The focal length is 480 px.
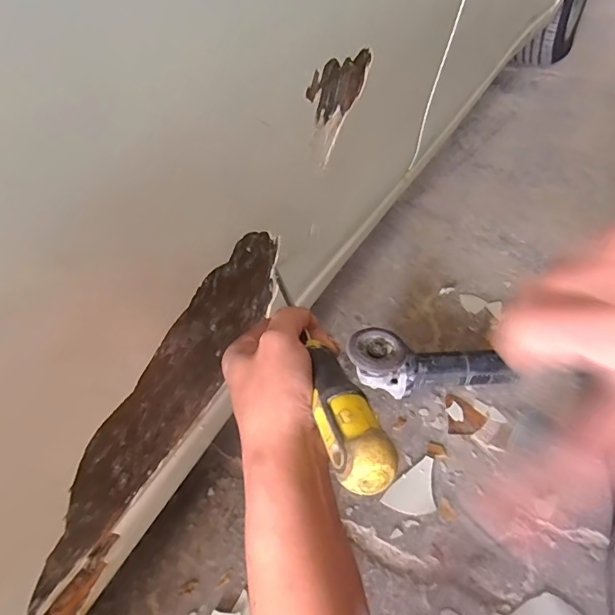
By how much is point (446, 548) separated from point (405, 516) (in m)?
0.061

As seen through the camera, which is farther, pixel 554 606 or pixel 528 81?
pixel 528 81

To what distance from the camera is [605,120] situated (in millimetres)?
1519

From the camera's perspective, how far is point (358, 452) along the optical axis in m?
0.233

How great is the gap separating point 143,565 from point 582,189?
4.010ft

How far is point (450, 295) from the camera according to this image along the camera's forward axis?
0.956 m

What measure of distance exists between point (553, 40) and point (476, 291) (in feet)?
4.082

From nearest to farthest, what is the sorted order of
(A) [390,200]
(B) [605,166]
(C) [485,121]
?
(A) [390,200] < (B) [605,166] < (C) [485,121]

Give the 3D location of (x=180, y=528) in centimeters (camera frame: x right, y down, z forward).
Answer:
(-17.2, 30.0, 65.8)

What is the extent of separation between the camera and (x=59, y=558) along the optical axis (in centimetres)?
30.5

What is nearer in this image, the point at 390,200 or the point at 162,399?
the point at 162,399

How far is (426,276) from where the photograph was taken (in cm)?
99.3

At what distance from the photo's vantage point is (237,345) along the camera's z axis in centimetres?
32.5

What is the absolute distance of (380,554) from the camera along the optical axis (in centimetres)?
62.3

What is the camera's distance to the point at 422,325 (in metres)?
0.905

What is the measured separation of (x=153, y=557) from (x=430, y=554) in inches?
14.03

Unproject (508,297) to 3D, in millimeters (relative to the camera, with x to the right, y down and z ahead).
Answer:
(400, -20, 953)

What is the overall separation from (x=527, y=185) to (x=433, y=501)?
2.993 ft

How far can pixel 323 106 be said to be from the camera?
38.0cm

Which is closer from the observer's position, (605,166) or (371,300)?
(371,300)

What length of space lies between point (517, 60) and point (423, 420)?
155.9 centimetres

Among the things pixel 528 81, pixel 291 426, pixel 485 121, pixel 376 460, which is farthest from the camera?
pixel 528 81

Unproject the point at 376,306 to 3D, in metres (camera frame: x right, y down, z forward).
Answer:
(0.137, -0.002, 0.948)
